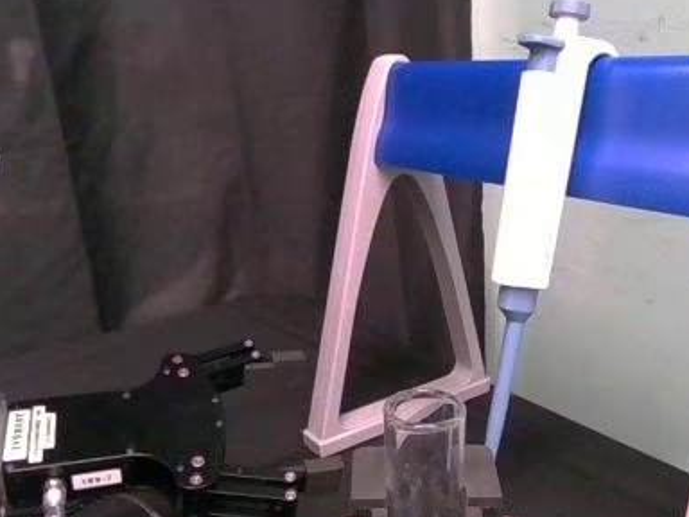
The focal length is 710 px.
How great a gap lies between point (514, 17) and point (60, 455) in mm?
715

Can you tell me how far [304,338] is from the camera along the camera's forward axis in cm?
72.1

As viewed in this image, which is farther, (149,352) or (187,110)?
(187,110)

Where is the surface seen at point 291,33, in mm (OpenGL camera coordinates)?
(-59, 254, -795)

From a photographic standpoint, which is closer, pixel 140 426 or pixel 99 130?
pixel 140 426

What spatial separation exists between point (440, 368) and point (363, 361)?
0.248 feet

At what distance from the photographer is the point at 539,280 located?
13.25 inches

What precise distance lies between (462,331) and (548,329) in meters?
0.387

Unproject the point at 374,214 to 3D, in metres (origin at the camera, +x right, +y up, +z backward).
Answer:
(0.021, 0.031, -0.494)

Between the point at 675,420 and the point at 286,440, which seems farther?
the point at 675,420

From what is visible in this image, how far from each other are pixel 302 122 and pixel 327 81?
2.24 inches

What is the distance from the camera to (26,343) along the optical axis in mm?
725

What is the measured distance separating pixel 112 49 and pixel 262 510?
534 millimetres

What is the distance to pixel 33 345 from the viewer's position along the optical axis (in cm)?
73.0

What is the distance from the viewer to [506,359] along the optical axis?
354 mm

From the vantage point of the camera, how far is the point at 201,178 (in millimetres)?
789

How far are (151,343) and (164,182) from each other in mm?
174

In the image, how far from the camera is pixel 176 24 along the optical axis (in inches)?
28.86

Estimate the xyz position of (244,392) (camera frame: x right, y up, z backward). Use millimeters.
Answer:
(-86, -116, -620)

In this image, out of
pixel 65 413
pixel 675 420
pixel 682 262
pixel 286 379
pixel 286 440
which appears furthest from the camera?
pixel 675 420

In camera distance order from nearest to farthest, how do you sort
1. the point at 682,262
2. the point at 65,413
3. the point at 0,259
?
the point at 65,413, the point at 0,259, the point at 682,262

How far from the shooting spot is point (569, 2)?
322mm

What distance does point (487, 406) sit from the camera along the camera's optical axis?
57.9 cm
